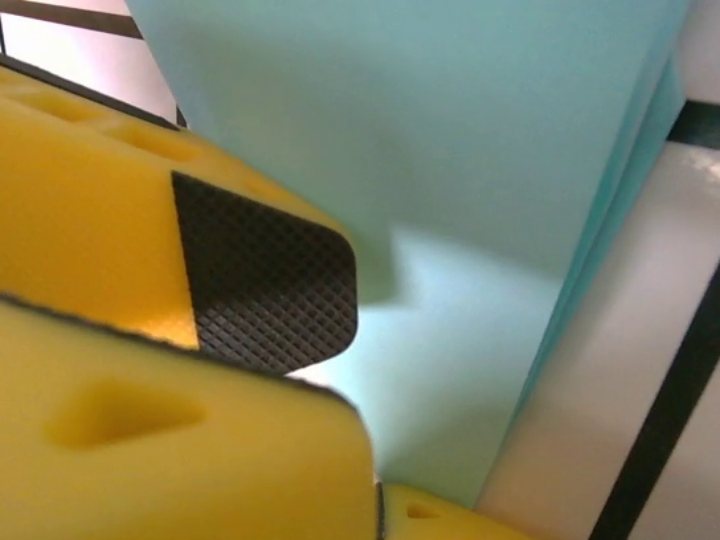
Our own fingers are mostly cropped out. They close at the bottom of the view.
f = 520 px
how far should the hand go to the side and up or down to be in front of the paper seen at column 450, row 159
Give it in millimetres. Move 8 mm to the right and 62 mm up to align with the paper seen at column 450, row 159.
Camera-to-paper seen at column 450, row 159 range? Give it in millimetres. The camera is 63 mm from the paper seen at column 450, row 159.
